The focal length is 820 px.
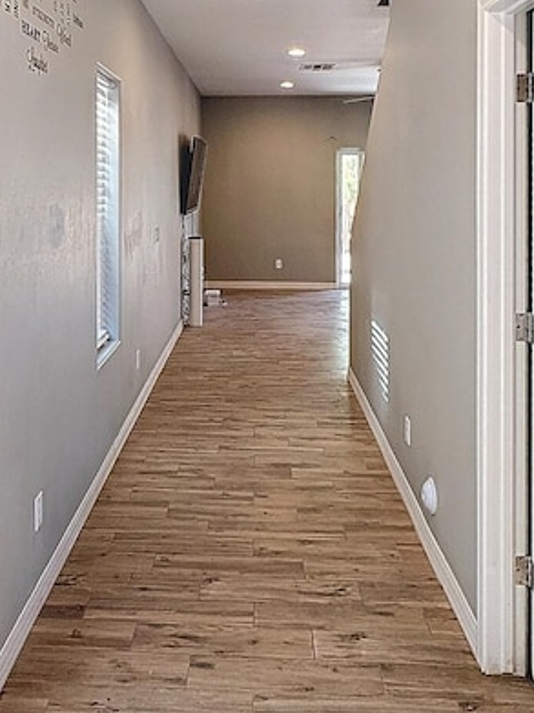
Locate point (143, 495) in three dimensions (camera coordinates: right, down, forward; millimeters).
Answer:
(-603, 650, 4046)

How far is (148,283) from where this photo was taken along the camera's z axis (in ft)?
19.4

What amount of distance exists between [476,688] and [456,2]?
7.09 ft

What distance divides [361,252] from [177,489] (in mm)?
2355

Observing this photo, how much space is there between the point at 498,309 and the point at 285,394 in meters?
3.54

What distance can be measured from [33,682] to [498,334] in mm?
1712

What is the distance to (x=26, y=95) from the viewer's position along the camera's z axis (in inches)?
100

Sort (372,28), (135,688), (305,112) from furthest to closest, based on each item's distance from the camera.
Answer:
(305,112), (372,28), (135,688)

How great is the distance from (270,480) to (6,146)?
7.97 ft

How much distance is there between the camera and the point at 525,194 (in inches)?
96.3

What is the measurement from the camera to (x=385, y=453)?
4613 mm

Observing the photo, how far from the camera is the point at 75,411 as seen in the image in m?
3.47

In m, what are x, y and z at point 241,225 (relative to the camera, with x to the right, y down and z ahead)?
(-0.36, -1.84, 11.26)

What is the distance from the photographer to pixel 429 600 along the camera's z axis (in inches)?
122

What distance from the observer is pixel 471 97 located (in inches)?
102

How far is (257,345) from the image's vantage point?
301 inches

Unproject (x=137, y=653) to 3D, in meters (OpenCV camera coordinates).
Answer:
(-0.41, 0.92, 2.69)

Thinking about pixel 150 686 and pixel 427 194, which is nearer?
pixel 150 686

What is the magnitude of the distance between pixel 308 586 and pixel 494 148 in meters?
1.72

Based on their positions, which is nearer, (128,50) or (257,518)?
(257,518)

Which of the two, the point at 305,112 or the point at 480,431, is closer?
the point at 480,431

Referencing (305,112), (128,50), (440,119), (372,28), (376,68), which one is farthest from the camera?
(305,112)

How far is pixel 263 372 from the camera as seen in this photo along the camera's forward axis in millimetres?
6597
